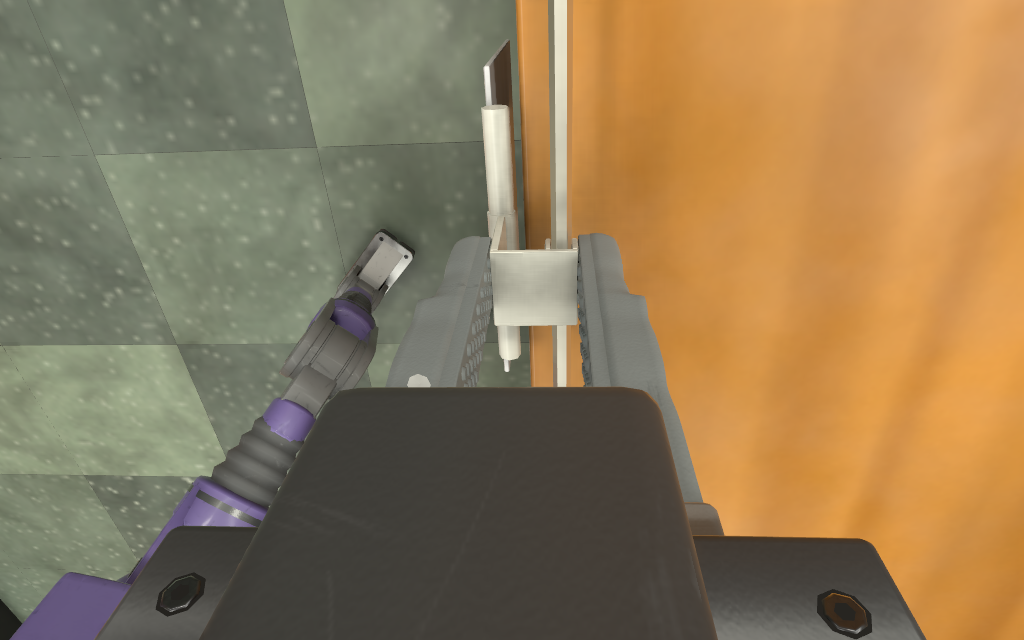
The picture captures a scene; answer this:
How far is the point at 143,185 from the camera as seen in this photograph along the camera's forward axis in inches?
42.45

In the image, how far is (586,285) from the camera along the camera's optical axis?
0.14 metres

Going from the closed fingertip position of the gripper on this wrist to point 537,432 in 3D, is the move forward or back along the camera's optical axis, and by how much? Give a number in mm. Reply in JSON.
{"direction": "back", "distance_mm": 122}

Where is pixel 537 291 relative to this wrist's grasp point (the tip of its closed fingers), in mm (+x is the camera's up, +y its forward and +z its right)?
(-10, -10, 0)

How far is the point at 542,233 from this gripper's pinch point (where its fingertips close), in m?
0.02

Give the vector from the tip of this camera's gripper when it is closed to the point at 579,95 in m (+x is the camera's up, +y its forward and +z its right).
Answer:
(0.048, -0.005, 0.013)

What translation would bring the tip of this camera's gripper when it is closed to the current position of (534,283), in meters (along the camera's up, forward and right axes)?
(-0.008, -0.011, -0.001)

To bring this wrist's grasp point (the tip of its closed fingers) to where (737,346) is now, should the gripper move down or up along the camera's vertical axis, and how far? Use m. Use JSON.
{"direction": "down", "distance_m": 0.028}

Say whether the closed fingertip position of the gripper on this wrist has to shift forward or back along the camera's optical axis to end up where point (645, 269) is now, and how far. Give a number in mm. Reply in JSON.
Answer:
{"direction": "forward", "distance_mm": 23}

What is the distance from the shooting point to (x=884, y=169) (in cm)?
16.8

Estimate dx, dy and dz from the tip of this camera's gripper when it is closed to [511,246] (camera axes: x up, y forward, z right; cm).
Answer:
(0.6, 1.4, -0.7)

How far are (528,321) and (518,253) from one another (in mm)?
22

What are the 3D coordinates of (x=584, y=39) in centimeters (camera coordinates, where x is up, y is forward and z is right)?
(7.8, 15.5, 2.0)

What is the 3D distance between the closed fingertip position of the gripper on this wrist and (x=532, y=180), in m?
0.03

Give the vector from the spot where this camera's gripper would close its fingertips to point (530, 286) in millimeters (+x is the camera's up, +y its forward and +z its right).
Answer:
(-8, -10, -2)

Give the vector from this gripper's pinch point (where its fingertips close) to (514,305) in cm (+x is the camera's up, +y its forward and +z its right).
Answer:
(-1.4, -0.7, -0.6)

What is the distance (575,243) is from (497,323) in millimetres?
33

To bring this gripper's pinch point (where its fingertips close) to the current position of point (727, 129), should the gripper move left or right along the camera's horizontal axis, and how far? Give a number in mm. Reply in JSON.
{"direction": "right", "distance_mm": 57}

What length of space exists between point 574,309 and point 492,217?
4.2cm

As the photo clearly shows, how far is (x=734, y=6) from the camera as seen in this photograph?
14.9cm
